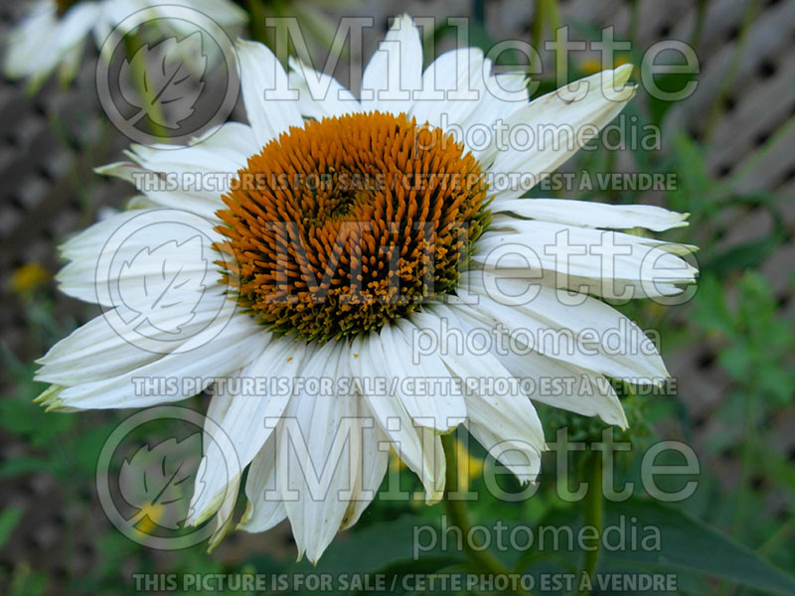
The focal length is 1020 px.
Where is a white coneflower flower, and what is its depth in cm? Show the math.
Pixel: (376, 280)
Endpoints: (43, 379), (684, 216)
Span in pixels = sqrt((684 - 43)^2 + (379 - 216)^2) = 661 px
True span ≈ 9.3 cm
Distance from the camera = focal length * true span / span in pixels = 1020 * 9.3 / 661 = 14.4 cm
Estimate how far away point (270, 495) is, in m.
0.139
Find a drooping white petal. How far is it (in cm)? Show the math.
Pixel: (318, 453)
Endpoints: (310, 560), (328, 342)
Span in pixels = sqrt((328 - 310)^2 + (560 - 342)^2) = 219 px
True span ≈ 2.9 cm
Distance from the camera = focal length * true span / span in pixels = 1020 * 2.9 / 219 = 13.5 cm
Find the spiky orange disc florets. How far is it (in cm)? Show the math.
Pixel: (351, 223)
Endpoints: (226, 273), (480, 172)
Span in pixels = sqrt((480 - 226)^2 + (273 - 172)^2) = 273 px
True span ≈ 3.9 cm
Distance from the camera = focal length * true span / span in pixels = 1020 * 3.9 / 273 = 14.6 cm
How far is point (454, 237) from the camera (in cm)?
14.3
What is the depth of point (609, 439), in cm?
14.4
